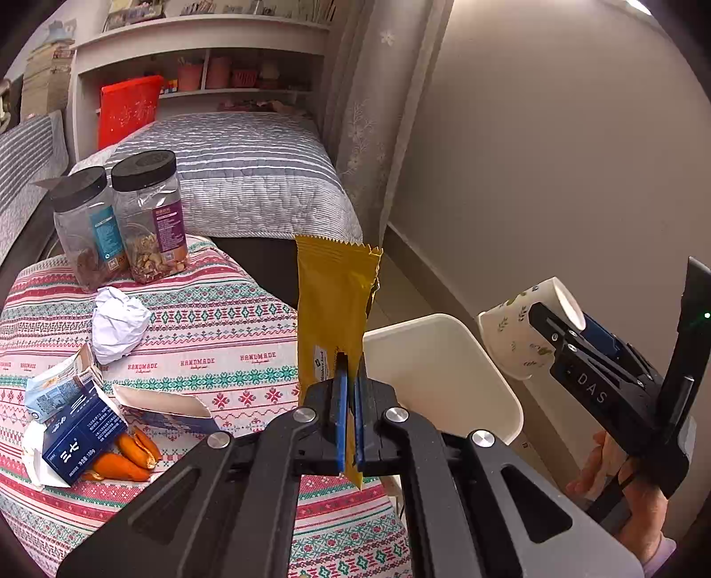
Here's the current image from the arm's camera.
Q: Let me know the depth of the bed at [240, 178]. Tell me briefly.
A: The depth is 388 millimetres.
